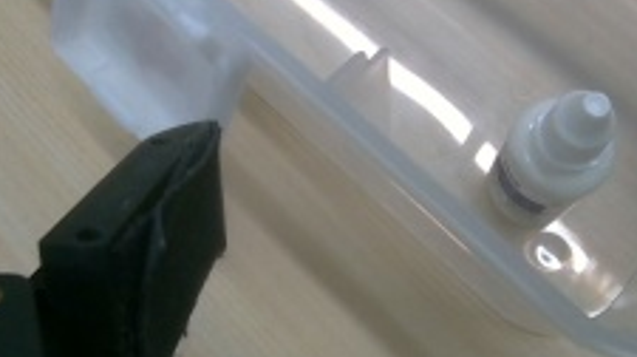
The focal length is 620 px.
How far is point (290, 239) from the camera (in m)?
0.222
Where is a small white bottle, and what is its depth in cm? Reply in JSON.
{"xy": [553, 165], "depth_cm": 16.5}
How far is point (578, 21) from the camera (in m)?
0.246
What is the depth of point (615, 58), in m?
0.240
